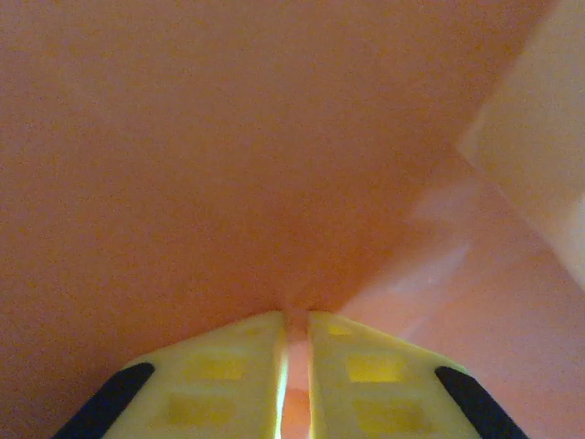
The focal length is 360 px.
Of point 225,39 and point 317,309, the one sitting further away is point 317,309.
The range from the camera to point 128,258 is 0.065 m.
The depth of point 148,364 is 0.065 m.
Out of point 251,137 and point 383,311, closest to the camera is point 251,137.
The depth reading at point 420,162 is 0.094 m.
